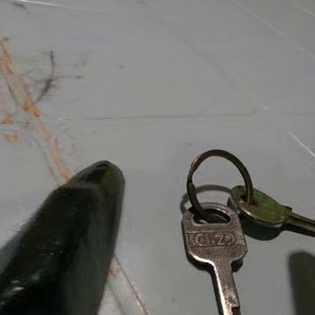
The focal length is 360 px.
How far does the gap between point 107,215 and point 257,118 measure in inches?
4.48

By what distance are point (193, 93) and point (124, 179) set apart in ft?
0.245

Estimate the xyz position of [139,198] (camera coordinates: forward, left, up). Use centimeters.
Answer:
(12.2, 0.6, -1.4)

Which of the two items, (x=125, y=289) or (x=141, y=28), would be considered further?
(x=141, y=28)

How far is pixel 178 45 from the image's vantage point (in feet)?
0.736

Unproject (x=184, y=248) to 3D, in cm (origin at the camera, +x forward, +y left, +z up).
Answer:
(11.1, -0.9, -2.8)

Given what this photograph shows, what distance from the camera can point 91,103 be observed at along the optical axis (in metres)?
0.155

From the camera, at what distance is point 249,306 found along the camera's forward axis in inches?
4.02

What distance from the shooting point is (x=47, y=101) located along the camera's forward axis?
14.9 cm

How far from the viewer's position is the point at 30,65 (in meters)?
0.165

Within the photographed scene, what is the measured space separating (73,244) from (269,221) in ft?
0.243

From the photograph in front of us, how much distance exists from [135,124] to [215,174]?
1.56 inches

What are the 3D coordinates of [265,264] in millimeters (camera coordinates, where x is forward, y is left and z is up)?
(114, -35, -35)

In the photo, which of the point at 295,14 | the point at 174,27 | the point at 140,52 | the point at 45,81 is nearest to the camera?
the point at 45,81

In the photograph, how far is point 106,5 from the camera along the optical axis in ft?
0.792

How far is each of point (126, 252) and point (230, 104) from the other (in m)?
0.105

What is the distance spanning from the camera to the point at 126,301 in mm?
96

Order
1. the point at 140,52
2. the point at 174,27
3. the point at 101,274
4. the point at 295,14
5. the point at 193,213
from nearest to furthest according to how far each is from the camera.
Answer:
the point at 101,274 < the point at 193,213 < the point at 140,52 < the point at 174,27 < the point at 295,14

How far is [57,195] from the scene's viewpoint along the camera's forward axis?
0.082 m

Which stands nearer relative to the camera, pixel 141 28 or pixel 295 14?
pixel 141 28

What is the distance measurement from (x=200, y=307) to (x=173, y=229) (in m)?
0.026

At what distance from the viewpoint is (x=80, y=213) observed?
74 millimetres

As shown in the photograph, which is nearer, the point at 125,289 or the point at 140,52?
the point at 125,289
